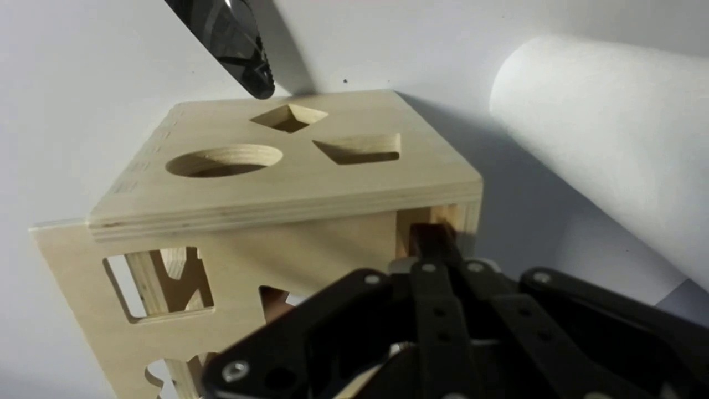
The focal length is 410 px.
Please tell me the depth of the surface at 376,165 as seen from the camera.
[A] 3.8cm
[B] 10.0cm
[C] 6.2cm
[D] 16.2cm
D
Please tell me the depth of the surface at 435,347 as seen from the camera.
[A] 5.9cm
[B] 4.0cm
[C] 8.5cm
C
Please tell me the depth of the surface at 630,131 as seen from the camera.
[A] 31.3cm
[B] 54.8cm
[C] 96.1cm
[D] 17.9cm
D
